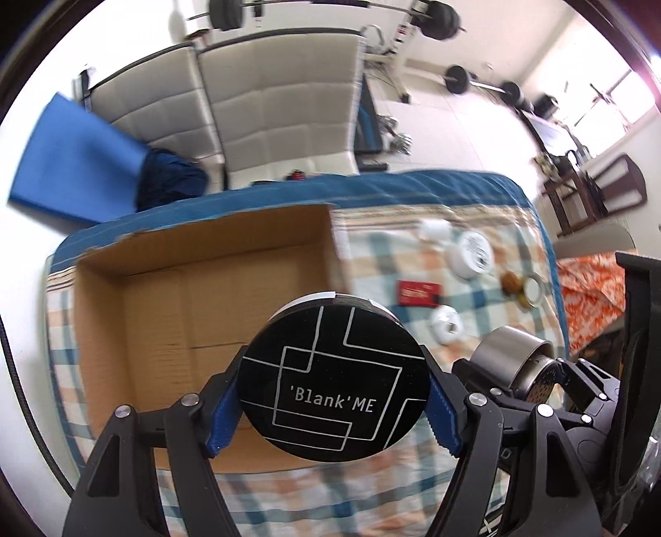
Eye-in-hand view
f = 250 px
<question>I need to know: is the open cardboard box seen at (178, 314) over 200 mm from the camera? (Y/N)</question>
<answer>Y</answer>
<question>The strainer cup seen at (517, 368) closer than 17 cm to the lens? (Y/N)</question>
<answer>Y</answer>
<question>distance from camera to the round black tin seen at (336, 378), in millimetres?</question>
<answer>91 mm</answer>
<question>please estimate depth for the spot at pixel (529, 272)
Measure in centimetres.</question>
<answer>37.8 cm</answer>
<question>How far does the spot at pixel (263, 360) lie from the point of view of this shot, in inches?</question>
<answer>3.6 in</answer>
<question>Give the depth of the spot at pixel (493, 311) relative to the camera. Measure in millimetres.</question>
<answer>363 mm</answer>
